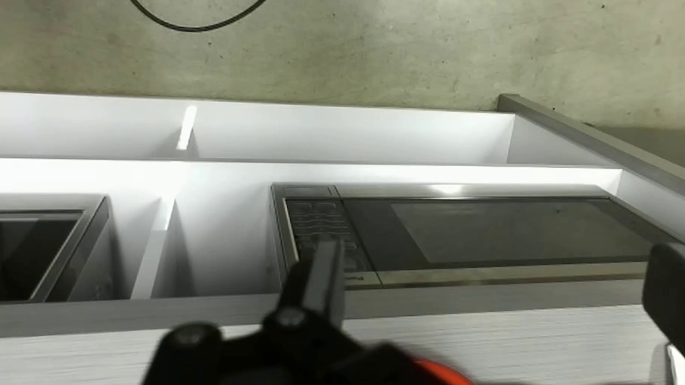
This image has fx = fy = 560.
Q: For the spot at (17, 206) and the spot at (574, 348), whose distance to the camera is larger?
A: Comparing the spot at (574, 348) and the spot at (17, 206), the more distant object is the spot at (17, 206).
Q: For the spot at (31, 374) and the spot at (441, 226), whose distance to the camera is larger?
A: Comparing the spot at (441, 226) and the spot at (31, 374), the more distant object is the spot at (441, 226).
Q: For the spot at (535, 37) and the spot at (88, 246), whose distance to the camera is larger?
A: Comparing the spot at (88, 246) and the spot at (535, 37), the more distant object is the spot at (535, 37).
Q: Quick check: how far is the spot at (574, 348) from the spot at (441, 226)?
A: From the spot at (574, 348) to the spot at (441, 226) it is 10.4 in.
